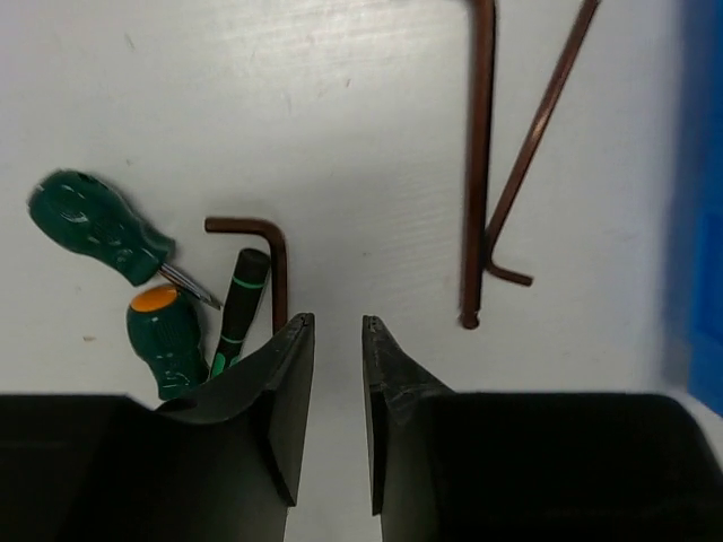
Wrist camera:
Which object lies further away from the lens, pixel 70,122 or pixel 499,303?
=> pixel 499,303
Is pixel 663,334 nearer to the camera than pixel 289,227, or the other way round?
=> pixel 289,227
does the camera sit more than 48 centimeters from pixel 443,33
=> no
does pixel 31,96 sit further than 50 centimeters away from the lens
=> no
